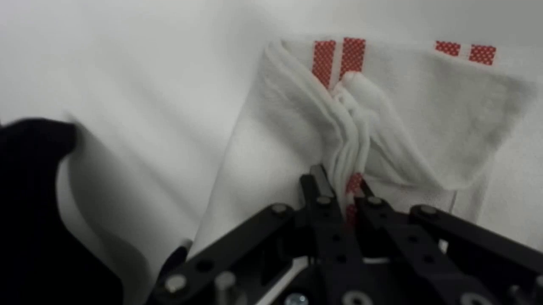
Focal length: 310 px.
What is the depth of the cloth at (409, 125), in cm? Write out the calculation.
Actual size ~ 15.1 cm
Endpoints: (228, 148), (526, 111)
Size in pixels = sqrt((526 - 228)**2 + (148 - 111)**2) = 300 px
Depth = focal length * actual size / size in pixels = 310 * 15.1 / 300 = 15.6 cm
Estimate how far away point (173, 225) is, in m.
0.22
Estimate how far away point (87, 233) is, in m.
0.24
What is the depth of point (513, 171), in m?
0.16
